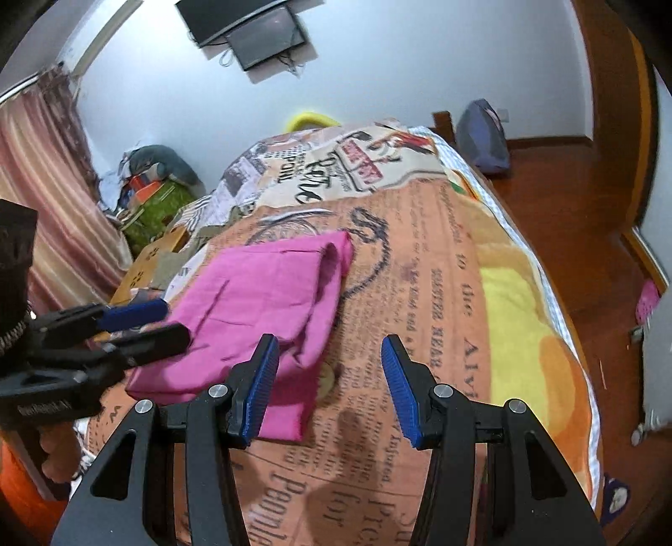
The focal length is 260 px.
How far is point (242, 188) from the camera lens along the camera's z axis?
721 mm

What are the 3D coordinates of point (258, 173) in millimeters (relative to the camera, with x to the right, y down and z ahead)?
(-206, -311, 706)

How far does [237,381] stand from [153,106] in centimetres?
208.3

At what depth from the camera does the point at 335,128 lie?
69.5cm

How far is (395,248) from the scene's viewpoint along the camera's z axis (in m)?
0.315

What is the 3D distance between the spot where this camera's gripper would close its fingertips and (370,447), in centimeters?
8.5

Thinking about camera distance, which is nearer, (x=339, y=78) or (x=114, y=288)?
(x=339, y=78)

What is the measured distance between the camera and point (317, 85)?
119.1 centimetres

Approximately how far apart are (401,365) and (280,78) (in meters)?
1.635

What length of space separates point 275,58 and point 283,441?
1.654m

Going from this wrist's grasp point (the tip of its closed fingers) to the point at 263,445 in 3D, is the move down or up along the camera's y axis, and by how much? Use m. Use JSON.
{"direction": "down", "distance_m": 0.076}

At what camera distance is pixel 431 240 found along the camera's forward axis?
0.296 m

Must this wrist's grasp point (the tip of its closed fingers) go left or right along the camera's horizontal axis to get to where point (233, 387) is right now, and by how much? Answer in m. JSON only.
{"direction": "left", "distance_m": 0.033}

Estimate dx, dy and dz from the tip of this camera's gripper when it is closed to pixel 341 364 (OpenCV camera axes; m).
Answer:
(0.010, 0.035, 0.080)

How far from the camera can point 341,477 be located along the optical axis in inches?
5.20

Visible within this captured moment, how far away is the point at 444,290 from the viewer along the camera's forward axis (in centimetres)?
23.4

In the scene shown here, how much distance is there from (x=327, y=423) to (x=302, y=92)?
1.604 metres

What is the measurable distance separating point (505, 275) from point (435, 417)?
23.9 cm

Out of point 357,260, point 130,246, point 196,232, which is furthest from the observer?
point 130,246

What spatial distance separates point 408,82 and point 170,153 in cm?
160.3

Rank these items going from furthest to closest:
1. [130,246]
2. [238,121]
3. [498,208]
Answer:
[130,246] → [238,121] → [498,208]

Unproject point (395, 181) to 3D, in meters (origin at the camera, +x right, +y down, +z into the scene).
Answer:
(0.115, -0.165, 0.410)

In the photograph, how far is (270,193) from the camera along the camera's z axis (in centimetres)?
51.3

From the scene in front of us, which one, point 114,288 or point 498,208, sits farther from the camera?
point 114,288

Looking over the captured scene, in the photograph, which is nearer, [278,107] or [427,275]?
[427,275]

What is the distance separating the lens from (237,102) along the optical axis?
4.166 ft

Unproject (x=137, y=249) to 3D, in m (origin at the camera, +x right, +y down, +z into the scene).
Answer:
(-1.453, -0.221, 1.577)
